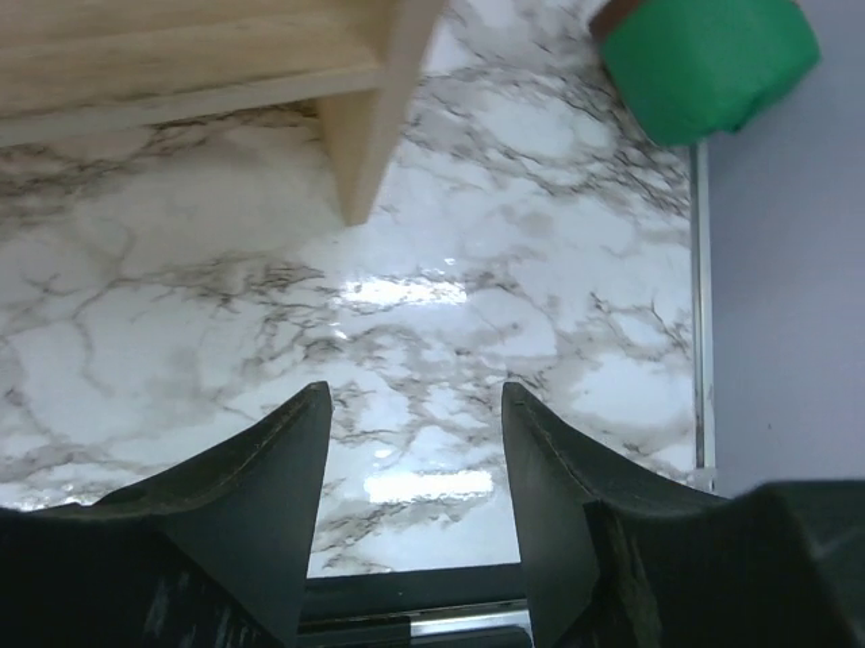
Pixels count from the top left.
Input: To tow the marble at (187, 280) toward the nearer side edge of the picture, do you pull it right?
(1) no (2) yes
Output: (1) no
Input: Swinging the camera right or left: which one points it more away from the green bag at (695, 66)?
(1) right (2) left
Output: (2) left
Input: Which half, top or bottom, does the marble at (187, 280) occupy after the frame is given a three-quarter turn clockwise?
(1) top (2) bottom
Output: (2) bottom
